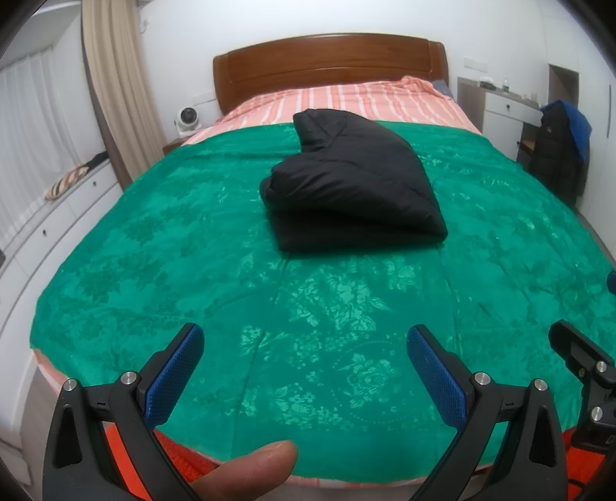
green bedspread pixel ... column 188, row 252
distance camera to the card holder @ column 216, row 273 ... Card holder not visible
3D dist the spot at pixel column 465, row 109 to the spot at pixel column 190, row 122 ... 265.5 cm
